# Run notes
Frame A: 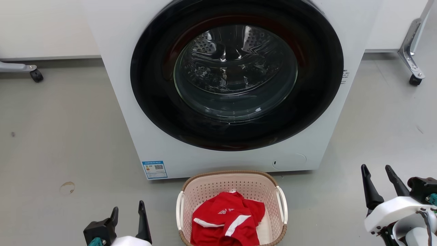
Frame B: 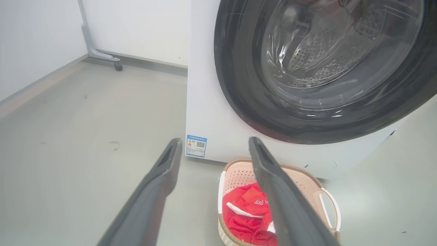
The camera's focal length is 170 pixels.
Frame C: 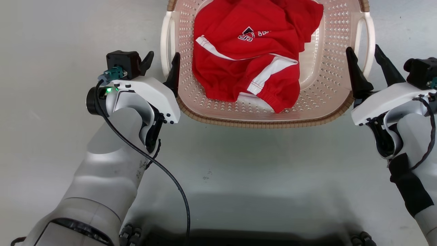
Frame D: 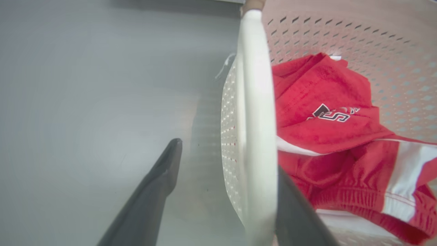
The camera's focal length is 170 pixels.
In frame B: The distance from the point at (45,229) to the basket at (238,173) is 56.5 centimetres.
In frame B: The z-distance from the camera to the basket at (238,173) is 53.6 centimetres.
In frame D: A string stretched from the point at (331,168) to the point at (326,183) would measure 2.0 centimetres.
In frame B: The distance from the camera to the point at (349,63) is 37.7 centimetres.
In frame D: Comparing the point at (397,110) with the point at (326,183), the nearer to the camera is the point at (326,183).
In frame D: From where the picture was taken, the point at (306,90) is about 18.6 centimetres away.
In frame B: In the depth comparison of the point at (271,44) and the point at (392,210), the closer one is the point at (271,44).
